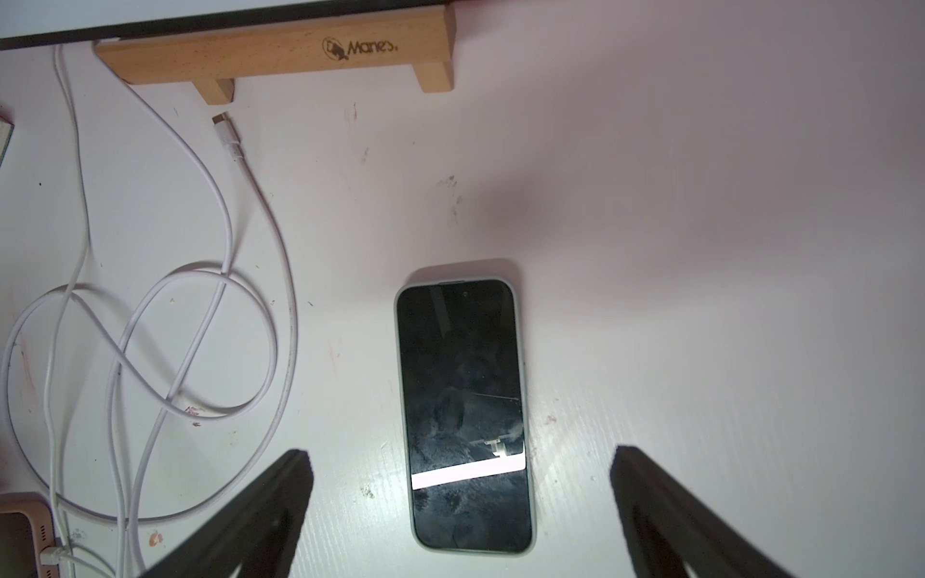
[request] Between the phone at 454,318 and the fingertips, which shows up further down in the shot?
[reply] the fingertips
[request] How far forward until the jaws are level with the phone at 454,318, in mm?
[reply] 100
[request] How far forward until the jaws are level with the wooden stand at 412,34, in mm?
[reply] 116
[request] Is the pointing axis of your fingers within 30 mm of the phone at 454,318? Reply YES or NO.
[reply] YES
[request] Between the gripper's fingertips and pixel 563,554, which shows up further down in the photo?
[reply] pixel 563,554
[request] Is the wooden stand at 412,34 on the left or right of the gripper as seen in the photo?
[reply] left
